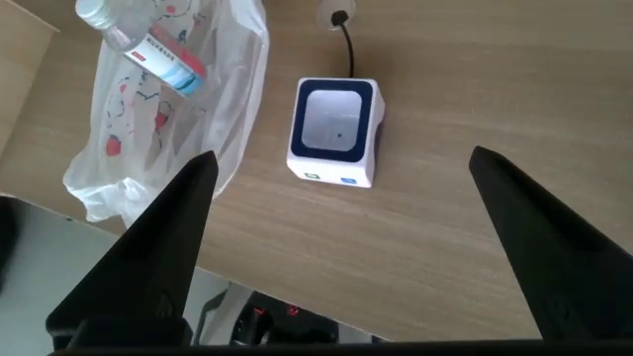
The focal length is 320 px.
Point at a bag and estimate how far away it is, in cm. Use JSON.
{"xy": [154, 129], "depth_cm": 47.6}
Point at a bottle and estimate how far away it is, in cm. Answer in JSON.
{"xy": [124, 19], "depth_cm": 33.0}
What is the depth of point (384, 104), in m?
0.408
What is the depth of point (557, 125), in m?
0.358
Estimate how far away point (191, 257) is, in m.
0.096
